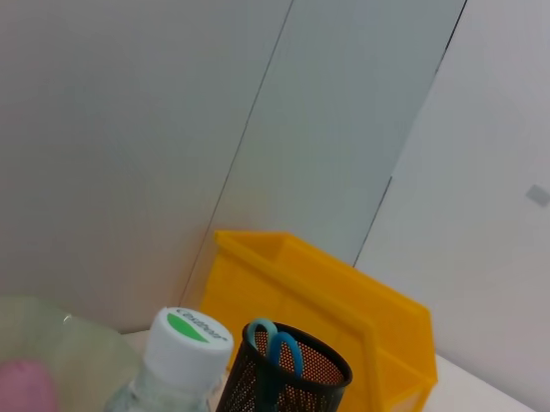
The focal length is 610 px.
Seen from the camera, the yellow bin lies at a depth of 57 centimeters.
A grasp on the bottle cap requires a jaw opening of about 3 centimeters.
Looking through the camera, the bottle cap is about 22 centimeters away.
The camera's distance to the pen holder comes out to 40 centimeters.
